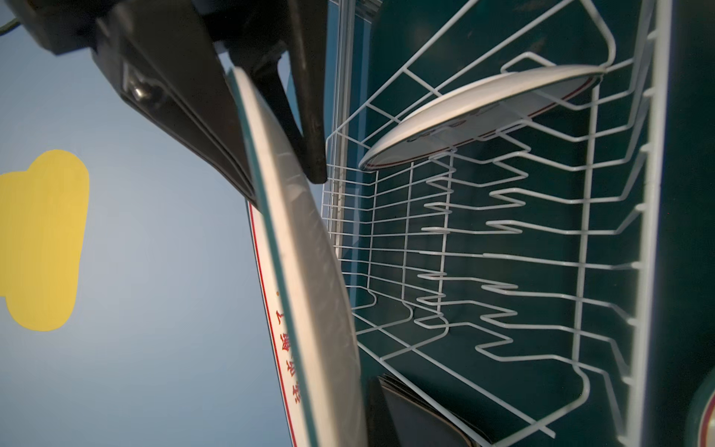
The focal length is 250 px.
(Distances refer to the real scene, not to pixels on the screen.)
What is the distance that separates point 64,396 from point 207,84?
546 mm

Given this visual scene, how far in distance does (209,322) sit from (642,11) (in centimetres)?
62.9

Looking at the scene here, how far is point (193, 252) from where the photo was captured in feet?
1.45

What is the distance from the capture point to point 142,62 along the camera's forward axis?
0.06m

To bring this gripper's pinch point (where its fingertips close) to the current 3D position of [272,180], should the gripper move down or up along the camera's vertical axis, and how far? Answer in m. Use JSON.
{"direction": "up", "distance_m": 0.068}

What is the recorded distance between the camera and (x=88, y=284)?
380 millimetres

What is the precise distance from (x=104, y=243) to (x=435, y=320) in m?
0.51

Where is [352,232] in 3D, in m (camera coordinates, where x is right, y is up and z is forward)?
(-0.001, 0.024, 0.524)

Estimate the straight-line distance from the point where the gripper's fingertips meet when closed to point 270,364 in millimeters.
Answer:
475

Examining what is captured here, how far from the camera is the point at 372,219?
1.680 feet

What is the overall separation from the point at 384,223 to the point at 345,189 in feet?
0.38

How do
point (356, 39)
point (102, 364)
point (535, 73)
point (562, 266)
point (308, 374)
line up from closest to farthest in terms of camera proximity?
point (308, 374) → point (535, 73) → point (562, 266) → point (102, 364) → point (356, 39)

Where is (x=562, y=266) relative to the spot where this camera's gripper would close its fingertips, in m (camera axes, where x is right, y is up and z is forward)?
(0.191, 0.034, 0.133)

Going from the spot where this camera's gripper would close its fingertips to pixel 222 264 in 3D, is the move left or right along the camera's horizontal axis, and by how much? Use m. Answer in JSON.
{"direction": "left", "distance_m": 0.241}

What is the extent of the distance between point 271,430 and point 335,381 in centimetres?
56.3

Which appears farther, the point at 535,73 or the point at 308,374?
the point at 535,73

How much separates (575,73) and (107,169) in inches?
22.16

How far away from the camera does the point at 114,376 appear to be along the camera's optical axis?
0.39 metres

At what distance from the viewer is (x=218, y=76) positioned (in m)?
0.07

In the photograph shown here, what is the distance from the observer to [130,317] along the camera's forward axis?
402mm

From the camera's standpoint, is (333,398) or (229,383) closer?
(333,398)

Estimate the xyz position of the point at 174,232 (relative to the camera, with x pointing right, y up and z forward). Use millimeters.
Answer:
(-306, 22, 431)

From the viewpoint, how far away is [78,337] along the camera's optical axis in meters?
0.37

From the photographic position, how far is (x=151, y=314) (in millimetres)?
415

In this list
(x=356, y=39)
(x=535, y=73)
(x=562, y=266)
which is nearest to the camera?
(x=535, y=73)

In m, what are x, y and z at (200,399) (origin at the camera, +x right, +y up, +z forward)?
(-0.273, -0.256, 0.448)

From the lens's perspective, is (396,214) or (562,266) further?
(396,214)
